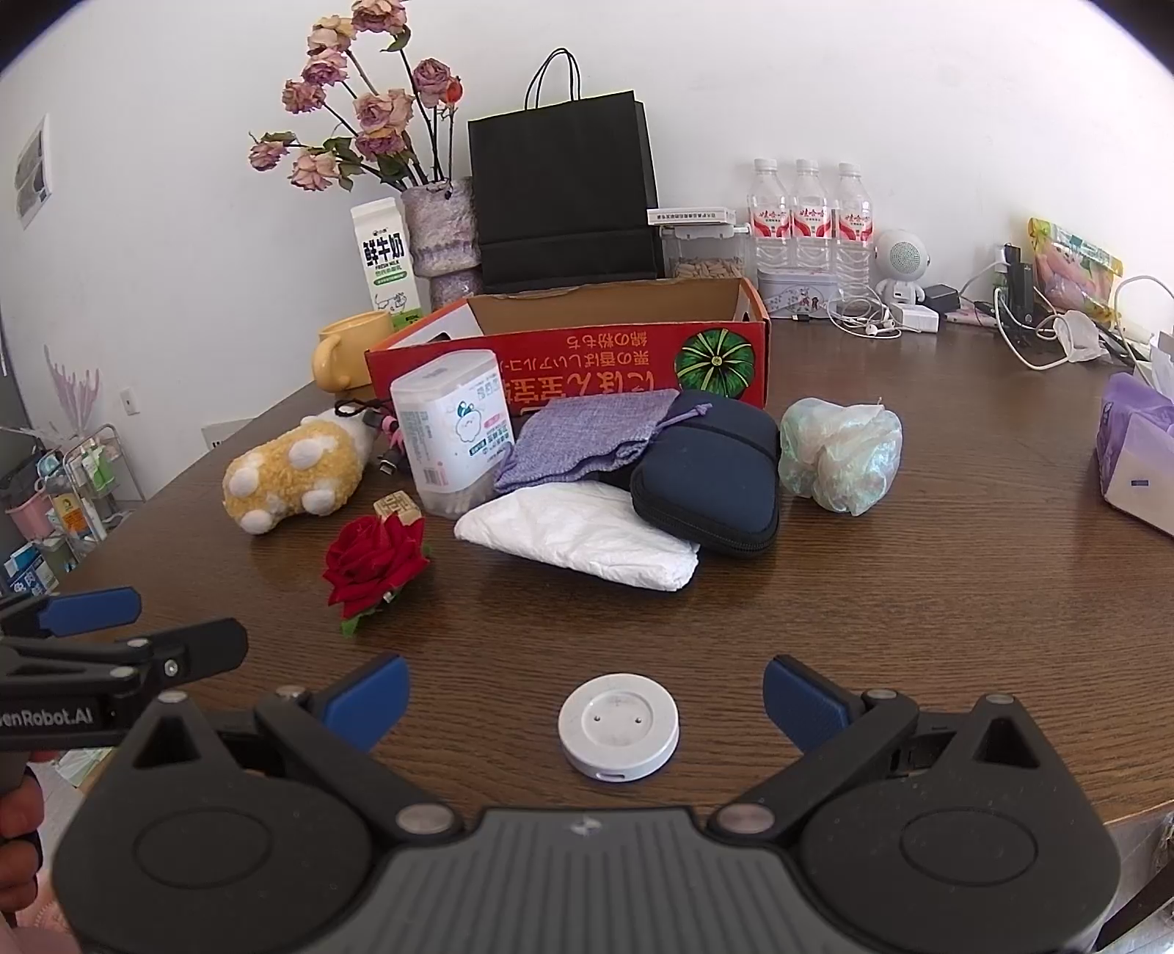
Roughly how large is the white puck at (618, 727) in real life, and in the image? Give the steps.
True size ≈ 4.0 cm
Endpoints: (558, 727), (679, 727)
Apparent size = 679 - 558 = 121 px
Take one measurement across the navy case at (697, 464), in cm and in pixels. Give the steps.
True size ≈ 6.8 cm
Endpoints: (649, 446), (779, 496)
Apparent size = sqrt((779 - 649)^2 + (496 - 446)^2) = 139 px
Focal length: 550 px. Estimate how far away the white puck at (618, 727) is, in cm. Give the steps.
Depth = focal length * true size / apparent size = 550 * 4.0 / 121 = 18.2 cm
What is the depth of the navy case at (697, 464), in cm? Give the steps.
Depth = focal length * true size / apparent size = 550 * 6.8 / 139 = 26.9 cm
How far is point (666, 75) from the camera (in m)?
0.591
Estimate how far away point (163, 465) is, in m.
1.321
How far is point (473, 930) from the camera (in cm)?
3.9
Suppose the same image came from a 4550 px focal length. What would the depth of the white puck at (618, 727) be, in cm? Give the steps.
Depth = focal length * true size / apparent size = 4550 * 4.0 / 121 = 150.4 cm
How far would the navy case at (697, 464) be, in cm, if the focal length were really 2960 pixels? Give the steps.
Depth = focal length * true size / apparent size = 2960 * 6.8 / 139 = 144.8 cm
